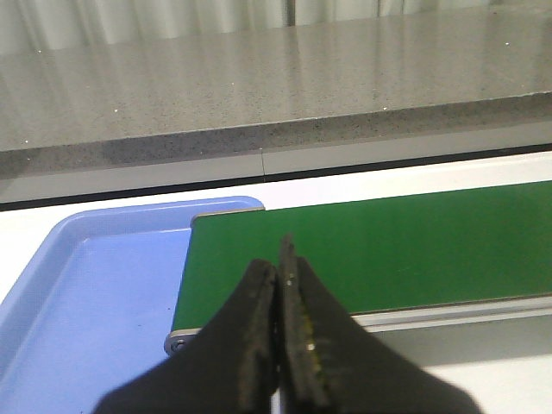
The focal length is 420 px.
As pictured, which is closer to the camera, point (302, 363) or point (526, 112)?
point (302, 363)

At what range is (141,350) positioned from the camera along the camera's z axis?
0.394m

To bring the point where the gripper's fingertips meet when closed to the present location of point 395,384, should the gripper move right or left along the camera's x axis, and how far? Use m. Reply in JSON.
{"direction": "right", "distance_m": 0.017}

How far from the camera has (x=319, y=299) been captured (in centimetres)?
8.9

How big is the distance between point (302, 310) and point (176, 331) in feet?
0.882

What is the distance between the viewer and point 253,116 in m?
0.617

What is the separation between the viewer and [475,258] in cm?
36.2

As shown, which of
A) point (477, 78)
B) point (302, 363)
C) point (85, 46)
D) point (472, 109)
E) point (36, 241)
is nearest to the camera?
point (302, 363)

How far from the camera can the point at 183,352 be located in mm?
66

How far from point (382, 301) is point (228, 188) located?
0.351m

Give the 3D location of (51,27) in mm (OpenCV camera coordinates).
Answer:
(-548, -396, 1045)

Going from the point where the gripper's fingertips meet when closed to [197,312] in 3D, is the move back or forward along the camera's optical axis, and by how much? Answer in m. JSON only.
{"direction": "forward", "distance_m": 0.227}

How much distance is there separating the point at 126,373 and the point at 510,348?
1.094 feet

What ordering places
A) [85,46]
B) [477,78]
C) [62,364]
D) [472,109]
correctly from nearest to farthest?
1. [62,364]
2. [472,109]
3. [477,78]
4. [85,46]

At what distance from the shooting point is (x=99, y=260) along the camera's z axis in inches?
20.19

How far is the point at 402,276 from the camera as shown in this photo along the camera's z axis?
353 mm

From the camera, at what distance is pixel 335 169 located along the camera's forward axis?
0.643 m

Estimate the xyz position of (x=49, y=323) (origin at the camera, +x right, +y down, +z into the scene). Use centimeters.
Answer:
(-22.8, 13.4, 43.1)

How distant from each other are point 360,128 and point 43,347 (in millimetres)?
459

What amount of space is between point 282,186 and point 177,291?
0.770 ft

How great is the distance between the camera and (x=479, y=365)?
0.360 meters

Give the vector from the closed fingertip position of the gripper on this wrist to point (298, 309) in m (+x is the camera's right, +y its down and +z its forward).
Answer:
(0.005, -0.009, -0.029)

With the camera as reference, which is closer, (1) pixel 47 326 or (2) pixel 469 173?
(1) pixel 47 326

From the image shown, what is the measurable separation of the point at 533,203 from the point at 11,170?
0.652 metres

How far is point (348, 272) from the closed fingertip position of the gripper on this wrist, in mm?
257

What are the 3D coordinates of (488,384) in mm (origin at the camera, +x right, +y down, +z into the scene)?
(170, 156, 344)

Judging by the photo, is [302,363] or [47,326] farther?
[47,326]
